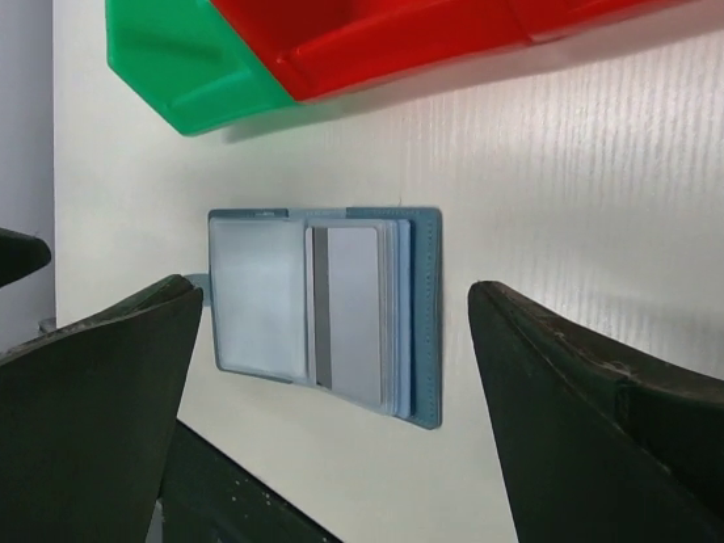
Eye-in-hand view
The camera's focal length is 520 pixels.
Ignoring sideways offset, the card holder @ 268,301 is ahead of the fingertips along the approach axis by 8.4 centimeters.
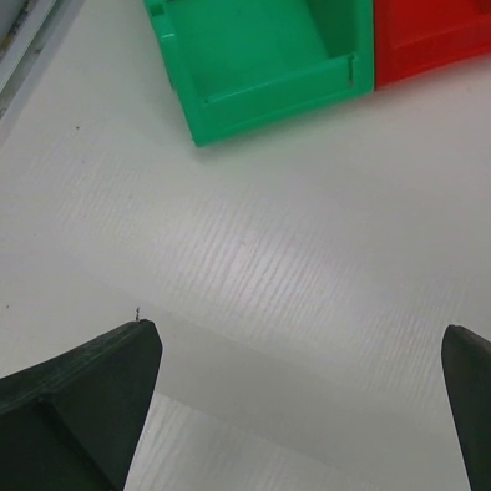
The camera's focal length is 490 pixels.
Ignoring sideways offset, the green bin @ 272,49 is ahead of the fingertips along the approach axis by 25.2 centimeters.
